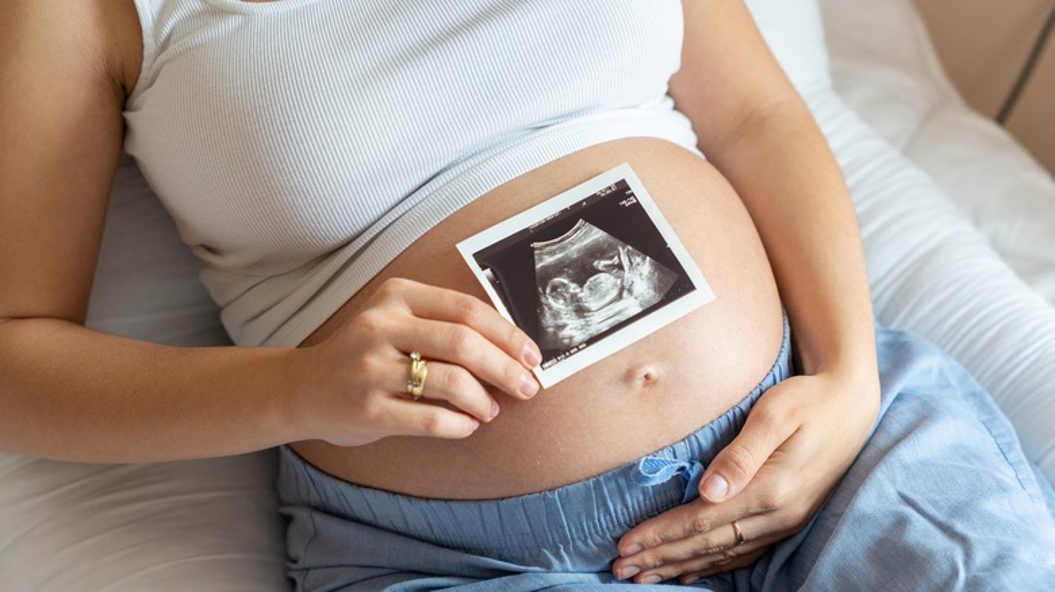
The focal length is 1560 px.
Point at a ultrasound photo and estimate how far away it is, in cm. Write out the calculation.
Position in the image: (587, 270)
Edge pixels: (482, 281), (693, 262)
Apparent size = √((693 − 482)² + (281 − 262)²) = 212 px
Actual size ≈ 11.6 cm
Depth = focal length × actual size ÷ apparent size = 1560 × 11.6 ÷ 212 = 85.4 cm
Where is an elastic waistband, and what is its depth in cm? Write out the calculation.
Position in the image: (534, 510)
Edge pixels: (287, 502), (790, 372)
Apparent size = √((790 − 287)² + (502 − 372)²) = 520 px
Actual size ≈ 28.6 cm
Depth = focal length × actual size ÷ apparent size = 1560 × 28.6 ÷ 520 = 85.8 cm
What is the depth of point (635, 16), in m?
0.910
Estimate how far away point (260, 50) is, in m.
0.874
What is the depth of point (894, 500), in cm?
85.0
